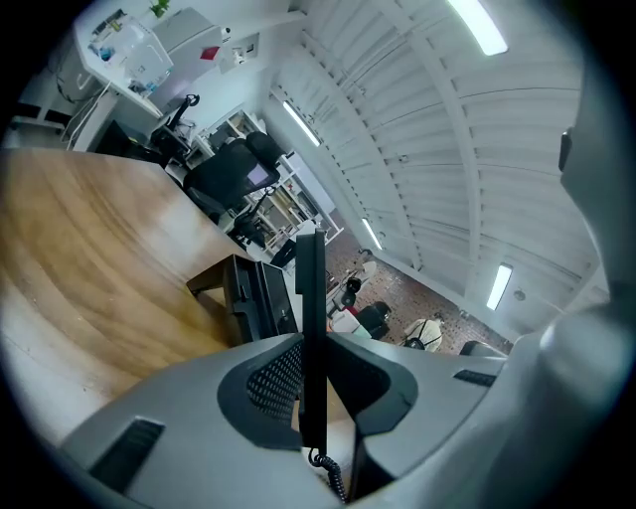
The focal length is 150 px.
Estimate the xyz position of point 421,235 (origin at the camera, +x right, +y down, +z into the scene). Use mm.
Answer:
(2272, -350, 2897)

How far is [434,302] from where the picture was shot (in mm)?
2807

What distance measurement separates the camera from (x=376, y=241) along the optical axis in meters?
4.367

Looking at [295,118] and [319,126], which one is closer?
[295,118]

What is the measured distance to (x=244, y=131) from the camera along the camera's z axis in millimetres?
2876

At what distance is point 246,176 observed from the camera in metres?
0.836

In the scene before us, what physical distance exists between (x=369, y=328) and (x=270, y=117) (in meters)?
4.965

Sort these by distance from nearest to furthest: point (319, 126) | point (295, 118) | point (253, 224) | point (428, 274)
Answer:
point (253, 224), point (295, 118), point (319, 126), point (428, 274)

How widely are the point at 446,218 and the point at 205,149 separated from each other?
14.712 ft

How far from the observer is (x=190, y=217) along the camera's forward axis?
0.278 meters

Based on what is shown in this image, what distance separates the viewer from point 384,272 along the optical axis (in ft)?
13.799

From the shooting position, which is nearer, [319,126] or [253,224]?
[253,224]

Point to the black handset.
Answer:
[309, 327]

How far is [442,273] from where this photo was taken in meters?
3.062

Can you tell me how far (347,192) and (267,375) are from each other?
4.446m

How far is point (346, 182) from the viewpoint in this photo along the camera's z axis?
3.863 m

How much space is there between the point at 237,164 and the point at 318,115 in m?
2.938

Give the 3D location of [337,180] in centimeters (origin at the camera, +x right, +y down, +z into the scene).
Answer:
(53.4, -196.6, 392.1)
